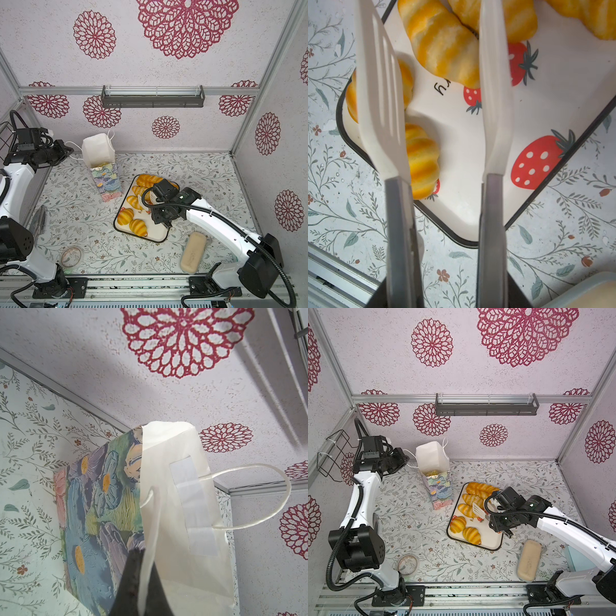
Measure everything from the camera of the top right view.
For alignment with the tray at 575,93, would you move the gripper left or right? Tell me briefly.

Confirmed: right.

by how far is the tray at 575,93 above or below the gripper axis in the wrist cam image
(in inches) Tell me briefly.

The tray at 575,93 is 2.4 inches up.

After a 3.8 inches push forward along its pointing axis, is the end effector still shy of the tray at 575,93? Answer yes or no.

yes

